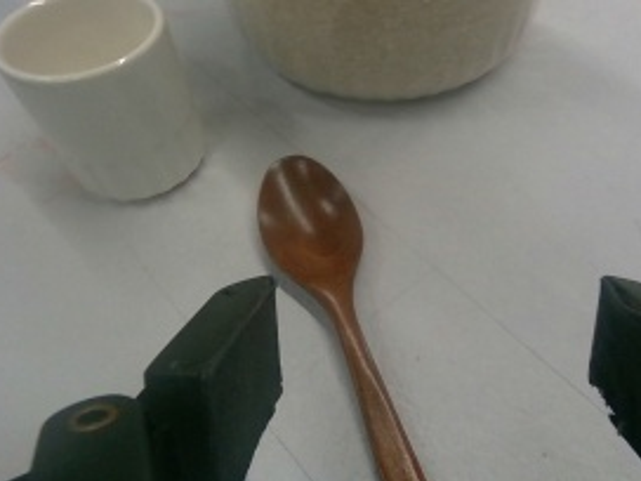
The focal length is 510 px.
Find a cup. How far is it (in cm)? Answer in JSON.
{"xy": [100, 95], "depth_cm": 18.7}
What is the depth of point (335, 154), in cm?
25.6
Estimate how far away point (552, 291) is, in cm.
21.5
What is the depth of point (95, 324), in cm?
20.4
